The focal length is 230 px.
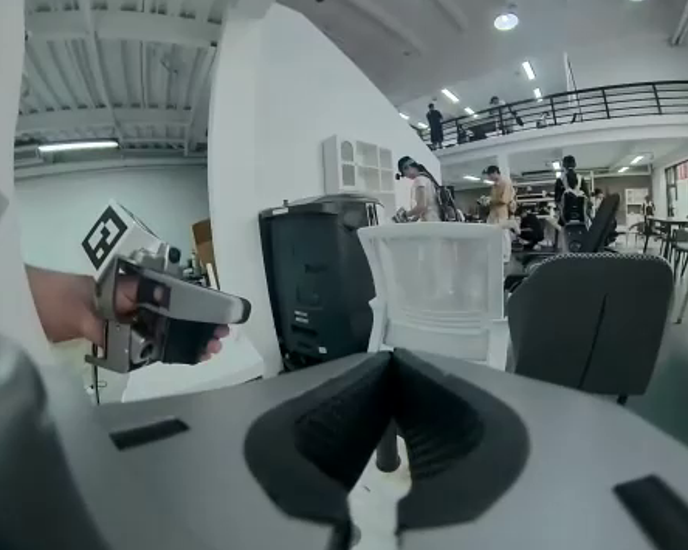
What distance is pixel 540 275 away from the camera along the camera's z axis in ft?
1.294

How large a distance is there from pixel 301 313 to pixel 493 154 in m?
5.429

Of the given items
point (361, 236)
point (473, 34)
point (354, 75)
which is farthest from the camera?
point (473, 34)

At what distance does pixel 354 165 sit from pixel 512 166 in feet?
14.457

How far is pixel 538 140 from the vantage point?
333.2cm

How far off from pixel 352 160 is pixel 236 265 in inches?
72.00

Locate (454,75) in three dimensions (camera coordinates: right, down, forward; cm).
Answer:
(236.7, -453.9, 373.6)

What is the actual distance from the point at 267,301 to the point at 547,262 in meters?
1.406

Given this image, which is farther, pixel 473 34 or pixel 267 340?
pixel 473 34

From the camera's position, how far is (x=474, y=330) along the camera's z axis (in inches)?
26.37

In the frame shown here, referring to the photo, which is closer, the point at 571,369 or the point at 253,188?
the point at 571,369

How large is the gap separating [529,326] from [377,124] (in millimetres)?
3313

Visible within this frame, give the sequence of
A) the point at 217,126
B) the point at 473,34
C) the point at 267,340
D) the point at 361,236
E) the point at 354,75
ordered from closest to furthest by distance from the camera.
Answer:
the point at 361,236 → the point at 217,126 → the point at 267,340 → the point at 354,75 → the point at 473,34

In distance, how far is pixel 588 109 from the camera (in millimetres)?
2352

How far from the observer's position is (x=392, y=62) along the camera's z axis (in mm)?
4119

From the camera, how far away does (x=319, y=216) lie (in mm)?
1113

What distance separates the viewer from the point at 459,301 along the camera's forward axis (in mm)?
657

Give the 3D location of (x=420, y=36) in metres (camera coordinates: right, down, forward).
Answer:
(1.483, -5.333, 3.428)

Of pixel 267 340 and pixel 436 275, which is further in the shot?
pixel 267 340

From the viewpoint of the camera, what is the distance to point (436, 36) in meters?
3.326

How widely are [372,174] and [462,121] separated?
13.557ft

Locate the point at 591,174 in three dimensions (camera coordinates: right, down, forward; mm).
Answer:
(5075, -1948, 2890)

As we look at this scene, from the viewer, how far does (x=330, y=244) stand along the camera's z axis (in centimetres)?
112.9
